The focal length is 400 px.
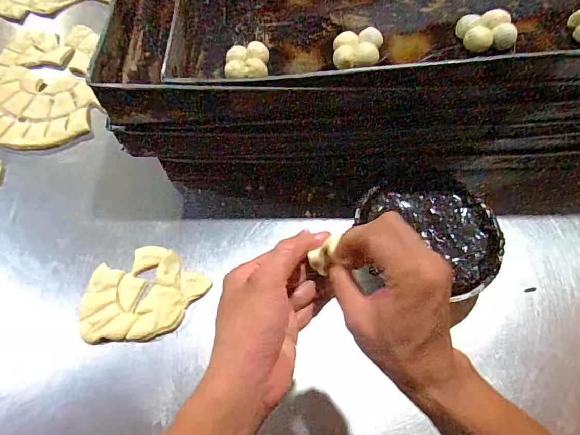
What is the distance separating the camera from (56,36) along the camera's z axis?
0.846m

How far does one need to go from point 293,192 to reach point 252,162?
83 mm

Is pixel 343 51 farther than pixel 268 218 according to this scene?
No

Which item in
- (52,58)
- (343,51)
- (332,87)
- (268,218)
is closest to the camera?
(343,51)

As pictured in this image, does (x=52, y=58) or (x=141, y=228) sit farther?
(x=52, y=58)

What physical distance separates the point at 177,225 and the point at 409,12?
1.622ft

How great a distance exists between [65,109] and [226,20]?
1.153ft

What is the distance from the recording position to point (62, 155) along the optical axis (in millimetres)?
701

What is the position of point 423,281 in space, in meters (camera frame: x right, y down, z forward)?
(0.091, 0.044, 0.268)

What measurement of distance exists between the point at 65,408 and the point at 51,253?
0.231 metres

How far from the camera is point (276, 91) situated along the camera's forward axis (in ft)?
1.982

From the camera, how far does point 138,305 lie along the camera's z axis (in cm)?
56.4

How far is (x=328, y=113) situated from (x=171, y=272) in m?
0.337

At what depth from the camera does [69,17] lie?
0.877 metres

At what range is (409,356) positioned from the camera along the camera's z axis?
26.5cm

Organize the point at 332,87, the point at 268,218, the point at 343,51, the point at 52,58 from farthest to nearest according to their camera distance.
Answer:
the point at 52,58, the point at 268,218, the point at 332,87, the point at 343,51

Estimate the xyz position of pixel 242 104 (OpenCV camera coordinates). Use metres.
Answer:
(-0.073, -0.174, 0.617)

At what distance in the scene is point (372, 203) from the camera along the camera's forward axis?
1.918 ft

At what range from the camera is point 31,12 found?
2.963 feet

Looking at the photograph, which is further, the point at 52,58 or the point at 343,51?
the point at 52,58

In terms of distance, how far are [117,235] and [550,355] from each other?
26.22 inches

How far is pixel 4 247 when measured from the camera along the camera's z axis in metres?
0.627

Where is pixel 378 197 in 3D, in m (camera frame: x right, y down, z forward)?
(0.132, -0.030, 0.589)
